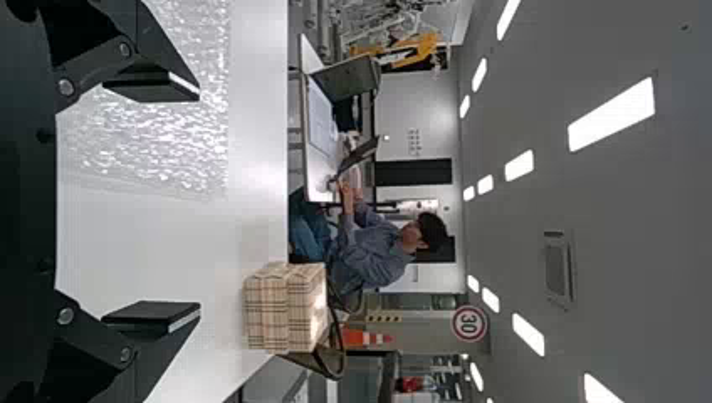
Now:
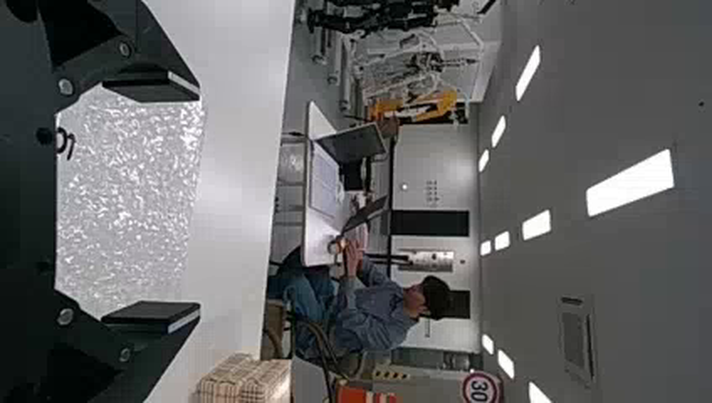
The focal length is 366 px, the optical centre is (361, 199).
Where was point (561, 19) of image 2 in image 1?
out of view
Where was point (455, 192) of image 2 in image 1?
[437, 140]
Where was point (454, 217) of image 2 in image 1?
[437, 165]
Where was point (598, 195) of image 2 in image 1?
[579, 130]
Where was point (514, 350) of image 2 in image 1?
[499, 285]
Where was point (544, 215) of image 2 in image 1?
[527, 155]
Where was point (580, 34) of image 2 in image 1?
out of view
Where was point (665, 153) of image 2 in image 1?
[647, 81]
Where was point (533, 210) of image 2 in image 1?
[515, 151]
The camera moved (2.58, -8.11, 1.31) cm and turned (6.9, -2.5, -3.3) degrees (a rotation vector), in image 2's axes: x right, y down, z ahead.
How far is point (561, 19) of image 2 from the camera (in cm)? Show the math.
Match in image 1: out of view, so can't triangulate
Depth ~ 449.8 cm
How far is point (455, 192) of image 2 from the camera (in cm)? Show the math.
Match in image 1: (437, 140)
Lens distortion: small
Corrected for the turn = (437, 140) rotated by (-6.9, 2.5, 3.3) degrees = (455, 189)
Shift in y = 189 - 192 = -3 px, too small to triangulate
Depth ~ 885.0 cm
